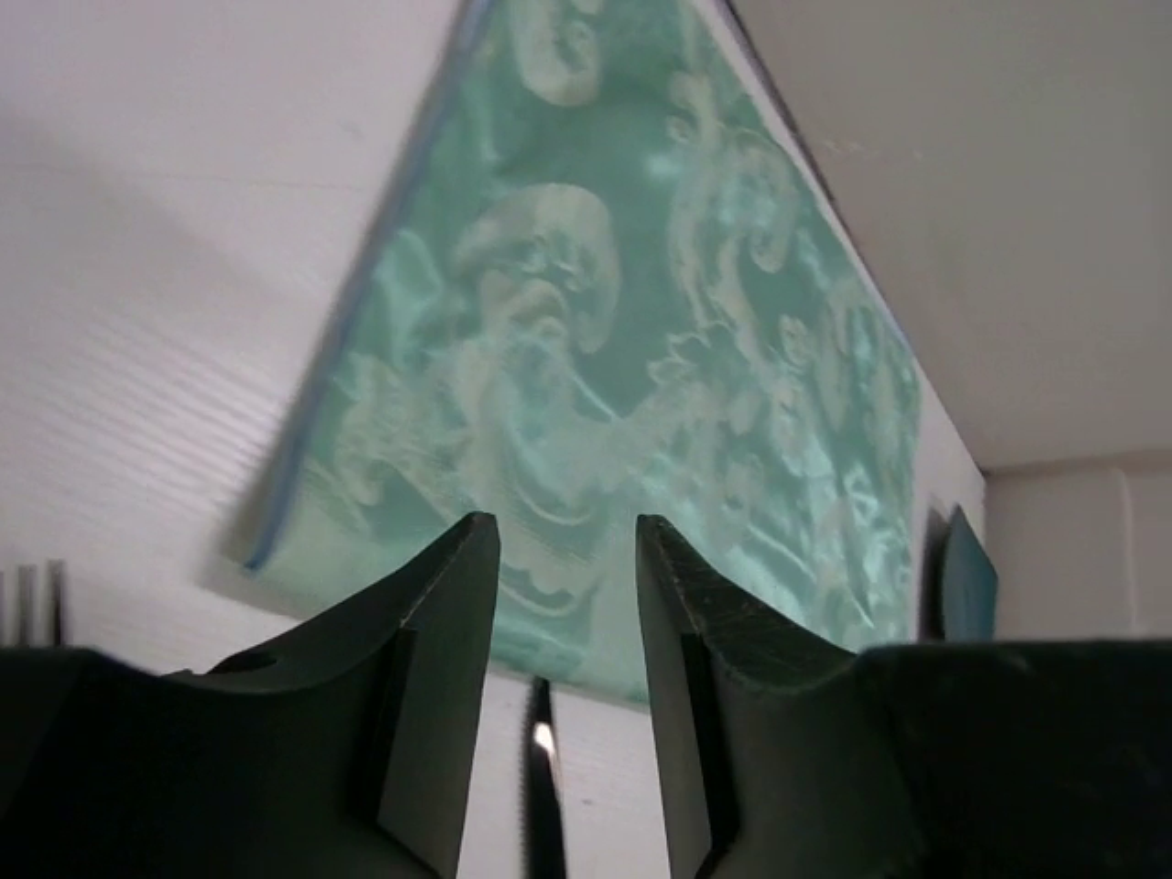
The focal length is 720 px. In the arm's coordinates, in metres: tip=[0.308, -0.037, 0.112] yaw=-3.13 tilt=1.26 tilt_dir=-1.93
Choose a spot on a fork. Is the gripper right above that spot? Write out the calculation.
Fork: at (33, 632)
Going straight down, the gripper lands at: (331, 548)
Error right in the picture ≈ -0.066 m
Error up in the picture ≈ -0.022 m
Picture right, in the arm's axes = (cos(yaw), sin(yaw)) = (cos(-3.13), sin(-3.13)) = (-1.000, -0.012)
Picture up, in the arm's axes = (-sin(yaw), cos(yaw)) = (0.012, -1.000)
Move = error right · picture right + error up · picture up = -0.066 · (-1.000, -0.012) + (-0.022) · (0.012, -1.000) = (0.066, 0.023) m
Target = tip + move = (0.308, -0.037) + (0.066, 0.023) = (0.374, -0.014) m
Length of the move = √(0.066² + 0.023²) = 0.070 m
Lined up (within 0.02 m)? 0.070 ≥ 0.02, so no
